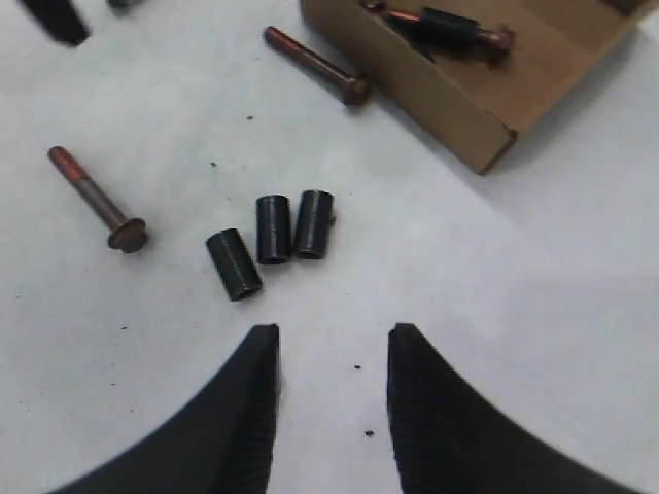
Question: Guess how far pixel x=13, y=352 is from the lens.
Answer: ~25.2 cm

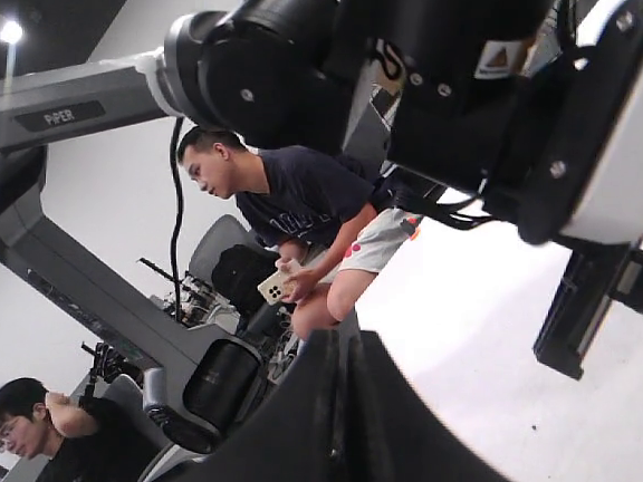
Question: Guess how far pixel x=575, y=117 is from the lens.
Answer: ~17.1 cm

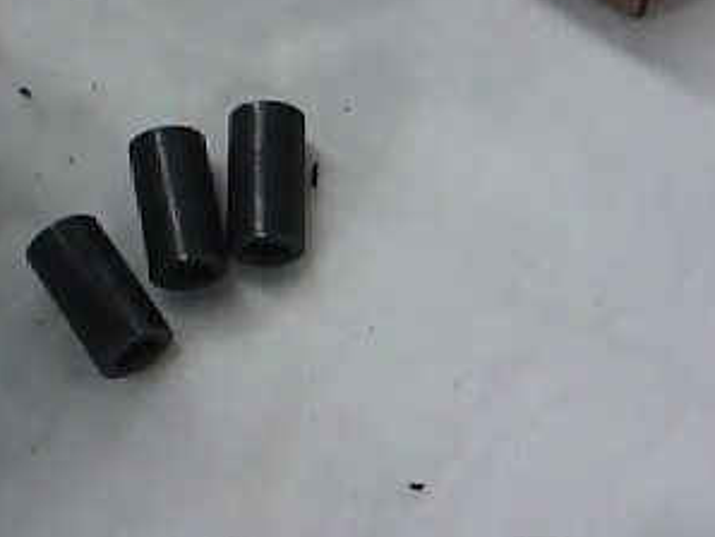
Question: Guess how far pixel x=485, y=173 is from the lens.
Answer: ~27.2 cm

